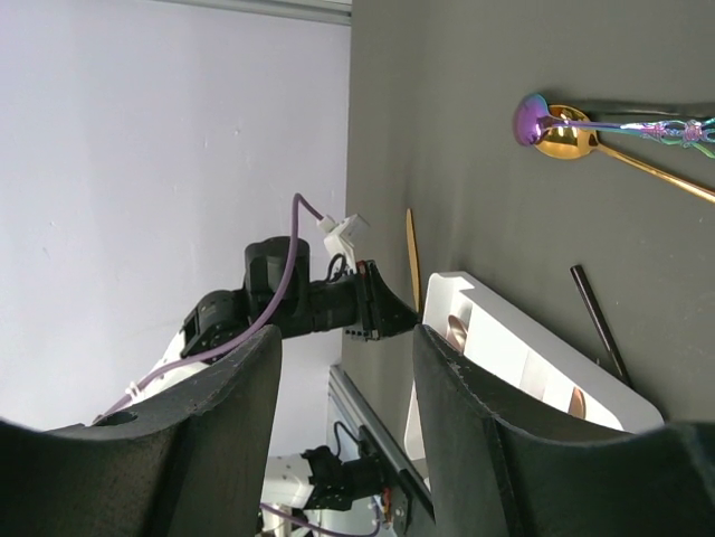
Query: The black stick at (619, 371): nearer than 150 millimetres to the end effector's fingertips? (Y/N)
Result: N
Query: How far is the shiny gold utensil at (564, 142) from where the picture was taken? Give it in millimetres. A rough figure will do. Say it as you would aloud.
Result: Three hundred forty-two millimetres
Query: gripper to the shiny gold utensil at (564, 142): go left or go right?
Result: Right
